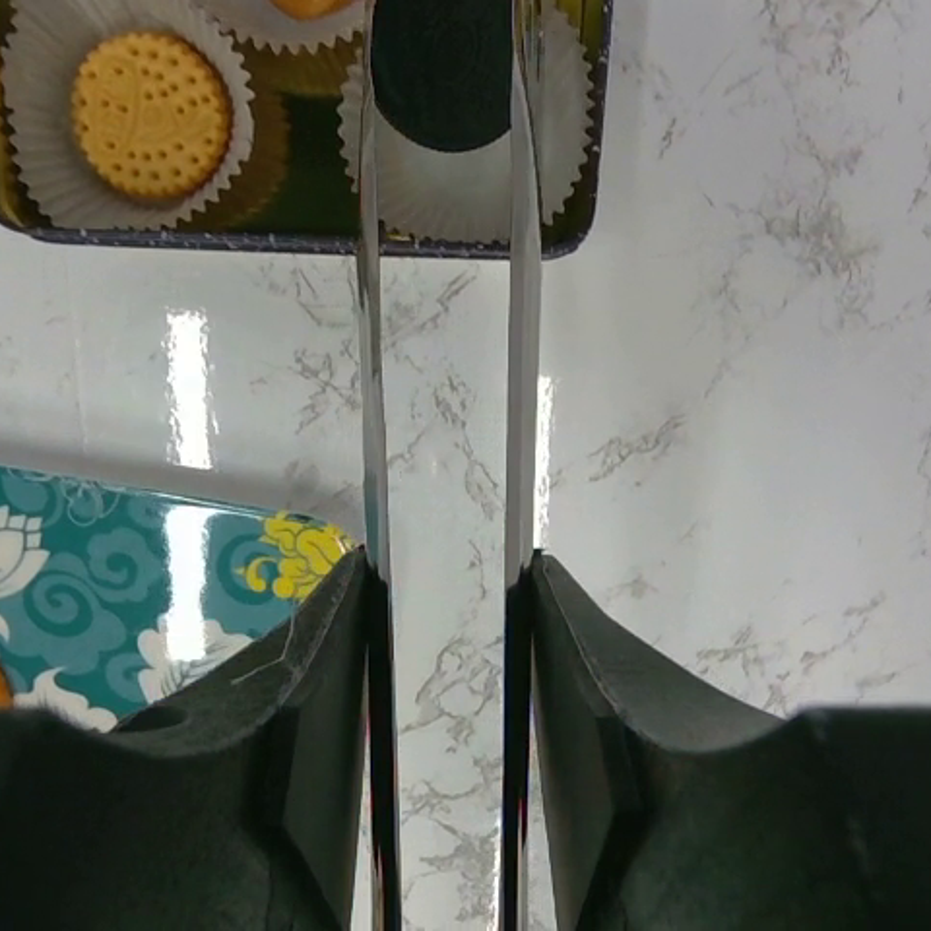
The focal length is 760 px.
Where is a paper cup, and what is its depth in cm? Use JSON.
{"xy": [57, 33], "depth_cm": 22.1}
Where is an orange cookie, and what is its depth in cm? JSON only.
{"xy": [150, 105], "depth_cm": 23.1}
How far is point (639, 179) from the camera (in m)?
0.256
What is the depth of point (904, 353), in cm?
27.2
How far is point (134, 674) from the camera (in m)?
0.293
